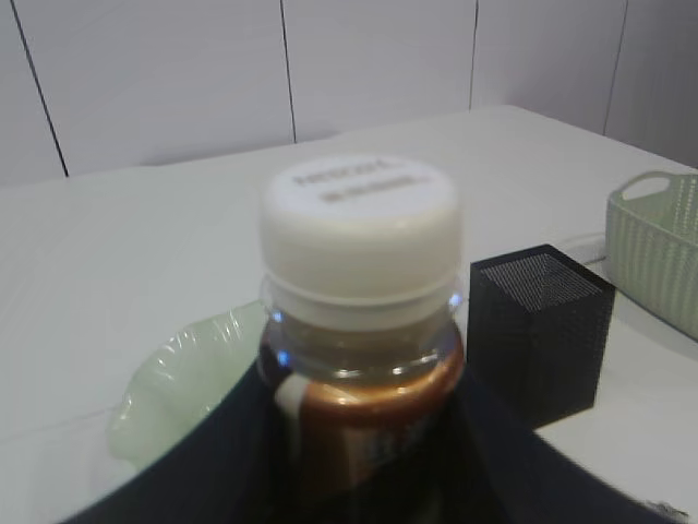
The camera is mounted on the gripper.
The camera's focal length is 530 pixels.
Q1. Depth of pixel (187, 505) from the viewer? (in millimeters) Tell me briefly.
A1. 64 millimeters from the camera.

Q2. closer one? pixel (99, 28) / pixel (599, 302)
Tell me briefly.
A2. Looks like pixel (599, 302).

Q3. Does pixel (617, 36) appear closer to the camera than pixel (281, 292) in this picture?
A3. No.

Q4. How do pixel (506, 90) and pixel (89, 274) compare, which is closer to the camera? Tell me briefly.
A4. Pixel (89, 274), it seems.

